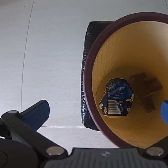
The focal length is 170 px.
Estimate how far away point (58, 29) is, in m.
0.821
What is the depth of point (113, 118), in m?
0.438
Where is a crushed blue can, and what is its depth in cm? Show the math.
Pixel: (116, 97)
Endpoints: (110, 116), (125, 79)
Apparent span = √((125 - 110)² + (116 - 79)²) = 40 px
Real span ≈ 10.6 cm
Depth = focal length × real span / apparent span = 170 × 10.6 / 40 = 45.0 cm
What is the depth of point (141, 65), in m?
0.471
